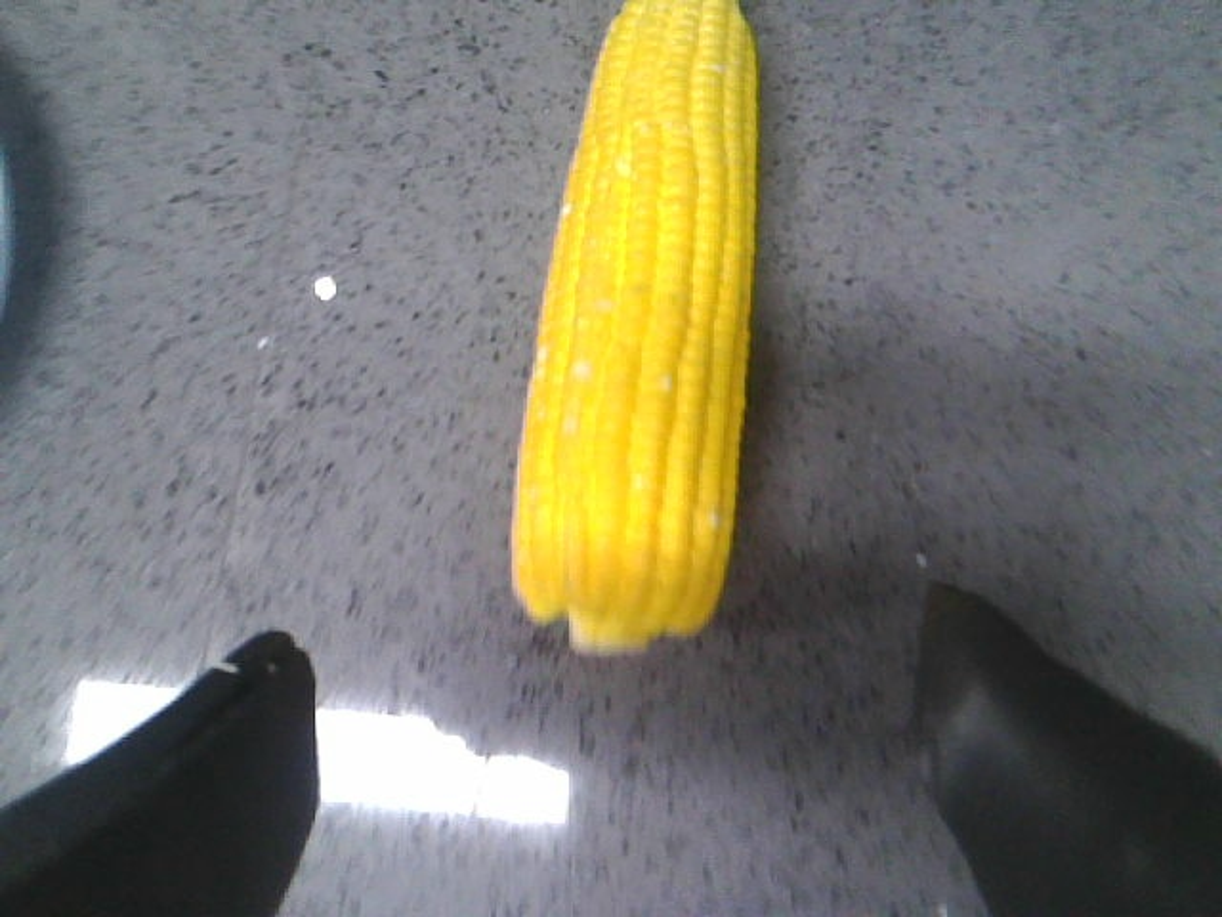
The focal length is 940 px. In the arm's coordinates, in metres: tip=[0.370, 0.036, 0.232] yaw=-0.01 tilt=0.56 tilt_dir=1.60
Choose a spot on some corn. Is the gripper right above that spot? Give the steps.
Corn: at (638, 383)
Going straight down, the gripper lands at: (638, 662)
Error right in the image ≈ 0.001 m
Error up in the image ≈ 0.061 m
Image right, in the arm's axes = (cos(yaw), sin(yaw)) = (cos(-0.01), sin(-0.01)) = (1.000, -0.010)
Image up, in the arm's axes = (-sin(yaw), cos(yaw)) = (0.010, 1.000)
Move = error right × image right + error up × image up = 0.001 × (1.000, -0.010) + 0.061 × (0.010, 1.000) = (0.002, 0.061) m
Target = tip + move = (0.370, 0.036) + (0.002, 0.061) = (0.372, 0.097) m
Length of the move = √(0.002² + 0.061²) = 0.061 m
Lined up (within 0.02 m)? 0.061 ≥ 0.02, so no
